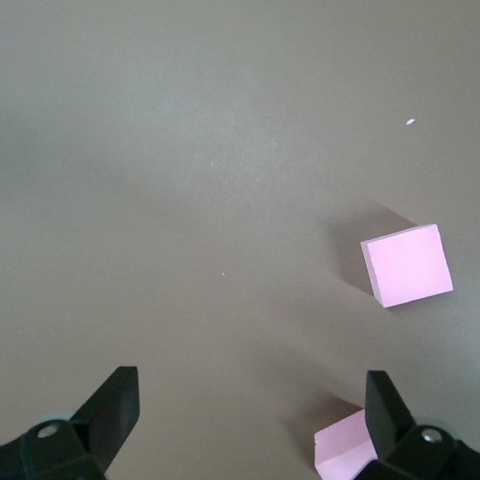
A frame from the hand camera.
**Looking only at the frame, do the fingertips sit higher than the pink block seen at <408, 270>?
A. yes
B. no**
B.

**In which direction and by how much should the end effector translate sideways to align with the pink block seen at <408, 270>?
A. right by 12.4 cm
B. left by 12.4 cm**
A.

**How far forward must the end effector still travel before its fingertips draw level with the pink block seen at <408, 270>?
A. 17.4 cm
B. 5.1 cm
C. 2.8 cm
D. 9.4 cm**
A.

